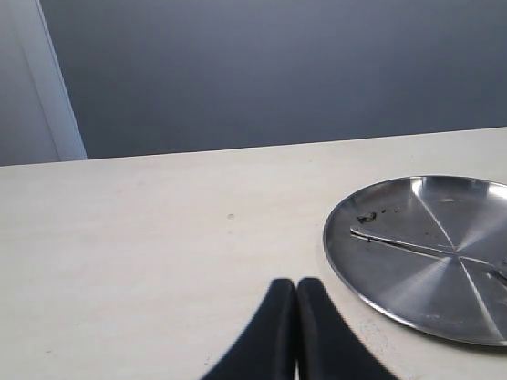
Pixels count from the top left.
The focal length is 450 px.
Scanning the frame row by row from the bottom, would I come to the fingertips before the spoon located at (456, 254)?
Yes.
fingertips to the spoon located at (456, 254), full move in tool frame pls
159 mm right, 137 mm down, 287 mm forward.
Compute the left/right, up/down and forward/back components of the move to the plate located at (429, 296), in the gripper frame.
118 mm right, 149 mm down, 233 mm forward.
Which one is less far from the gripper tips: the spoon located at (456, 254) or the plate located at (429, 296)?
The plate.
